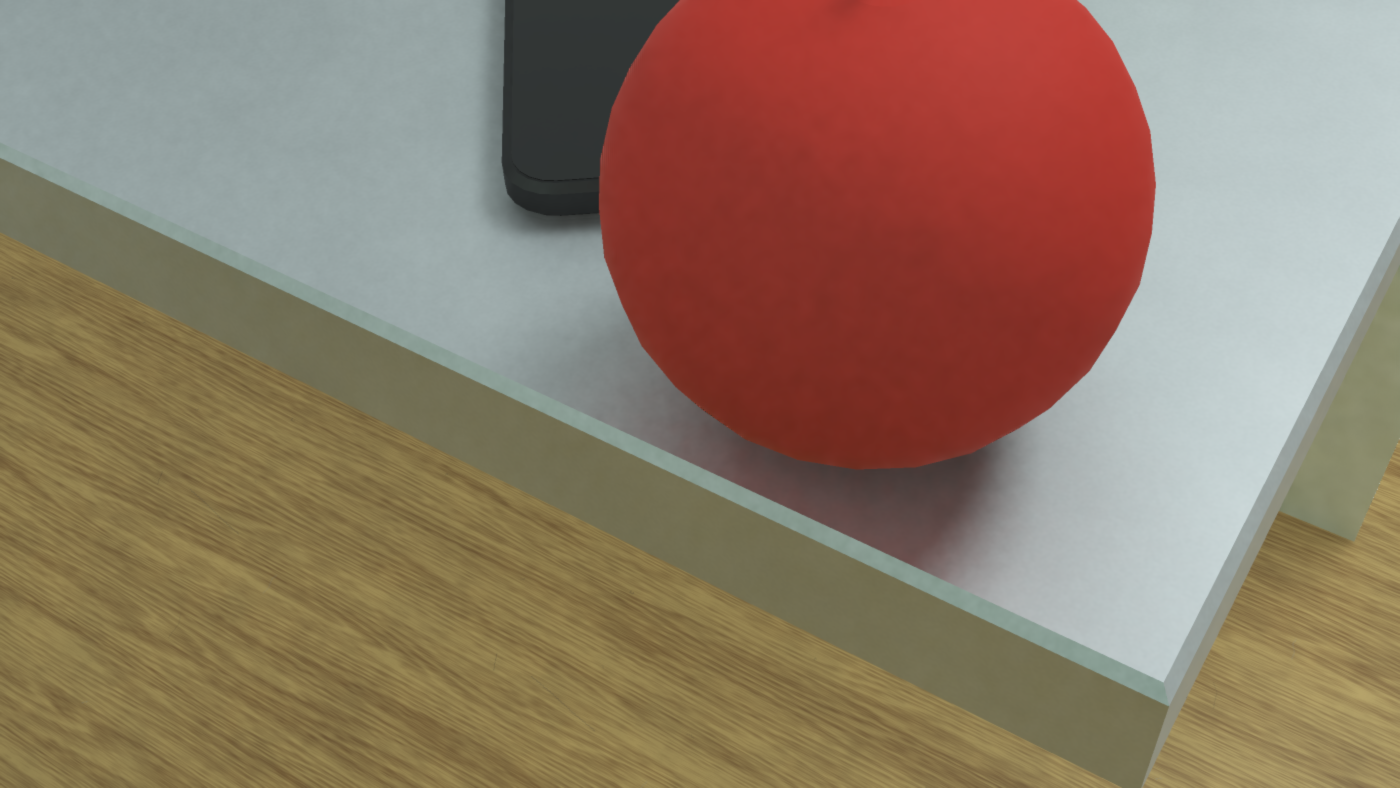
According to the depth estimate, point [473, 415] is 28.7 cm from the camera.
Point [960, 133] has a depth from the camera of 20.6 cm.
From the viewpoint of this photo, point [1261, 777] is 124.3 cm away.
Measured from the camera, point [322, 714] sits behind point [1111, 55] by 108.0 cm.
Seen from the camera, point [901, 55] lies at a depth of 21.0 cm.
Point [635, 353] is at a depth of 27.9 cm.
